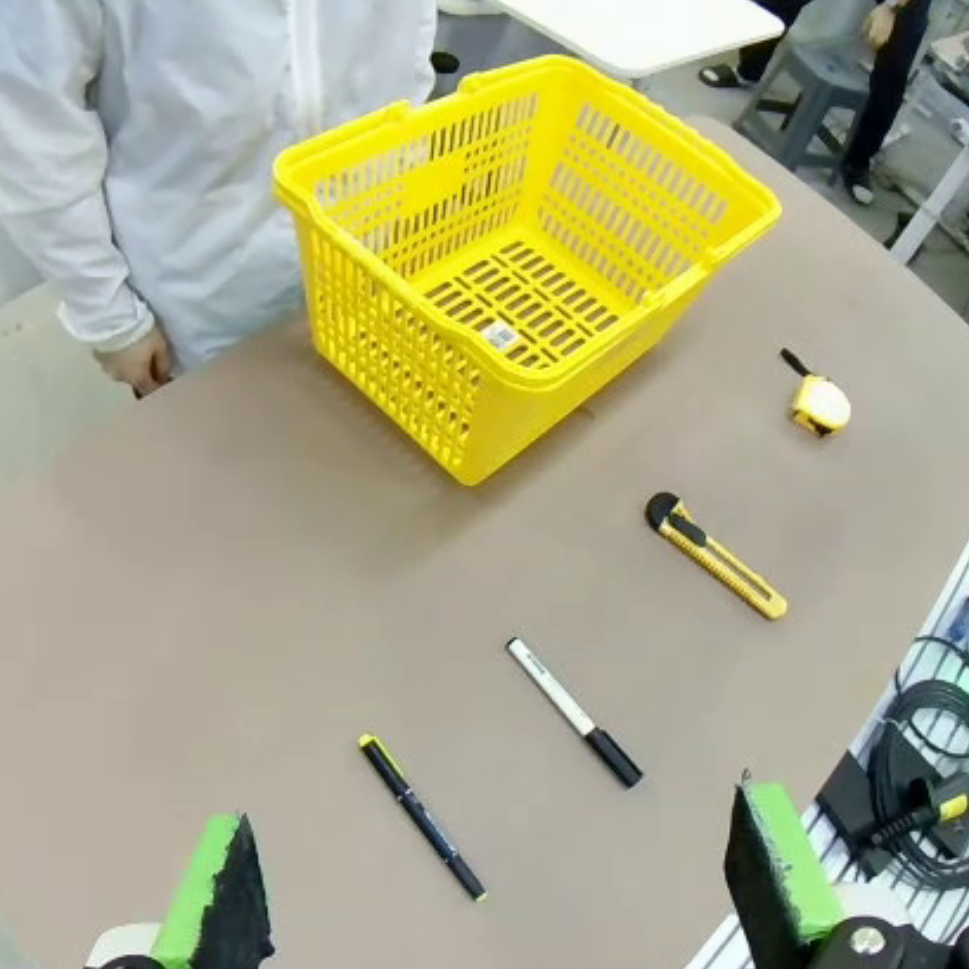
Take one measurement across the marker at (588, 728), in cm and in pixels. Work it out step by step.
Real size ≈ 13.7 cm
Endpoints: (510, 640), (636, 782)
Size in the image = √((636 - 510)² + (782 - 640)²) = 190 px
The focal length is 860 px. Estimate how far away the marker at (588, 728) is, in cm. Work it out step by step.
Depth = focal length × real size / size in the image = 860 × 13.7 / 190 = 62.0 cm
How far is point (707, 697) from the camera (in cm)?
63.1
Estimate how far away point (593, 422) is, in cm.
73.0
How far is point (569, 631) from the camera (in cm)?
63.5
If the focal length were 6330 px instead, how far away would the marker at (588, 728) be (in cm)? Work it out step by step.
Depth = focal length × real size / size in the image = 6330 × 13.7 / 190 = 456.4 cm
